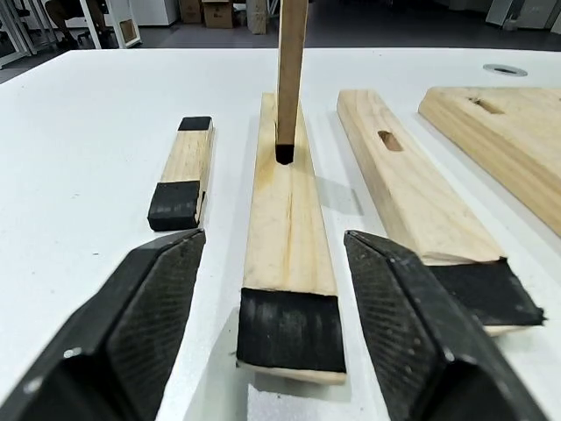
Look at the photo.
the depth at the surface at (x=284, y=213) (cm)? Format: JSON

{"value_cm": 13.0}

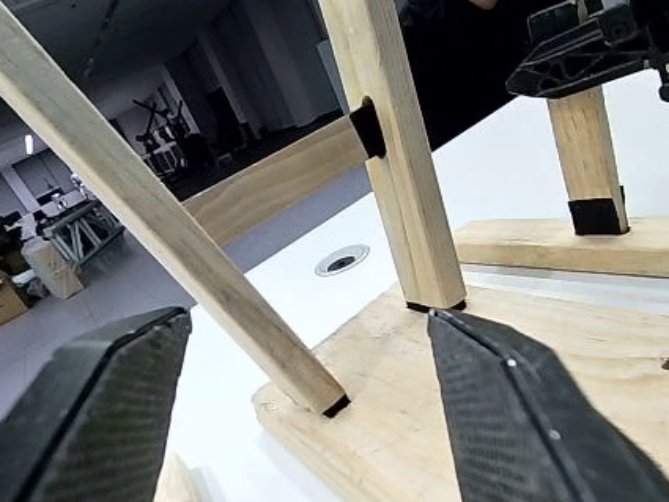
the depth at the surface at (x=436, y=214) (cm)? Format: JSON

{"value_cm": 25.7}

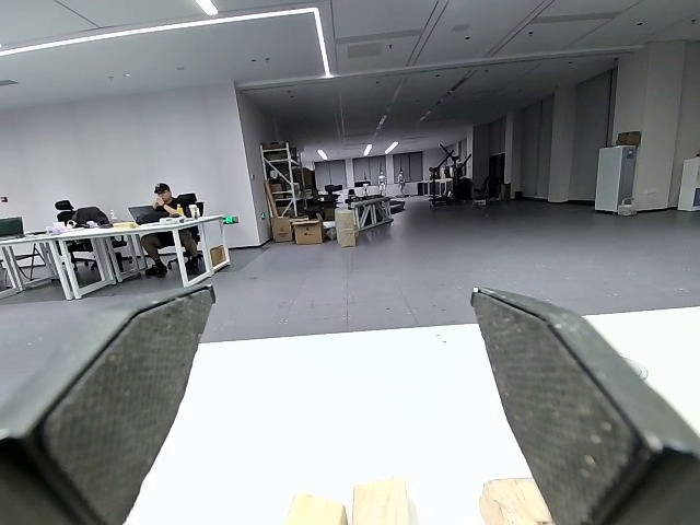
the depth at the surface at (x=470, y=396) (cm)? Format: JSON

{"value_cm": 33.8}

